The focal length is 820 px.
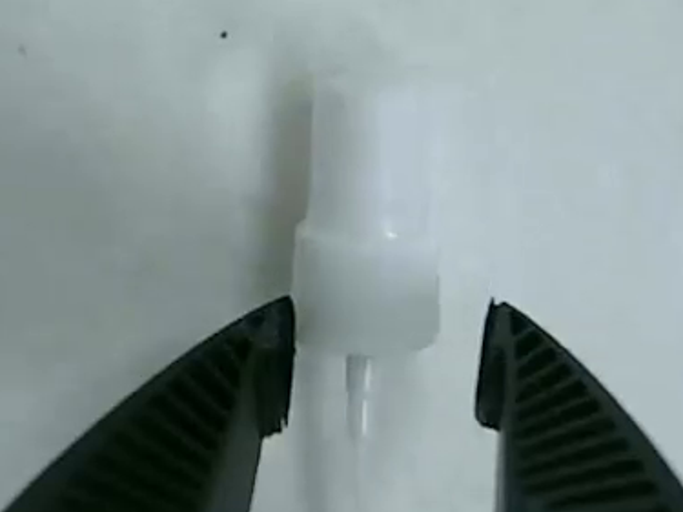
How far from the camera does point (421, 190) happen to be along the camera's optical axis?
5.29 inches

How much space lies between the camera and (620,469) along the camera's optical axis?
0.10m

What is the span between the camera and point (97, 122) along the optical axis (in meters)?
0.13

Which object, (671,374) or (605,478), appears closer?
(605,478)

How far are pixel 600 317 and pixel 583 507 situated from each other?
6.3 centimetres

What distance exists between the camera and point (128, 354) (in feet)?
0.46

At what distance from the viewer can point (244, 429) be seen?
0.372 ft

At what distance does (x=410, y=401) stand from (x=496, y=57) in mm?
62

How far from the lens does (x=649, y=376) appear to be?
6.02 inches

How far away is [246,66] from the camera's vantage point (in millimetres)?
130

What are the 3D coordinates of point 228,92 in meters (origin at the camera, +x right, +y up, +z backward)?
(-0.018, 0.026, -0.131)

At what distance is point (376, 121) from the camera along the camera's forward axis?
0.423 ft

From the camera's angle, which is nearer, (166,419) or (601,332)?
(166,419)

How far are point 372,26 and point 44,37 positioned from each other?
0.05m

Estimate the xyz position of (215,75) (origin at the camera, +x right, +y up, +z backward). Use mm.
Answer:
(-20, 29, -130)

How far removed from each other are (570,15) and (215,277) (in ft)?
0.24

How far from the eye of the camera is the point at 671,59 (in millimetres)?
139

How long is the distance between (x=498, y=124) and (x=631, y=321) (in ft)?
0.15

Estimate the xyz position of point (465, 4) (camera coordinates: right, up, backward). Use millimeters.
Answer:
(20, 41, -132)

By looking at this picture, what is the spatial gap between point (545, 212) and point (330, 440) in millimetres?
56

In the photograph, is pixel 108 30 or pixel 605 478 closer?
pixel 605 478
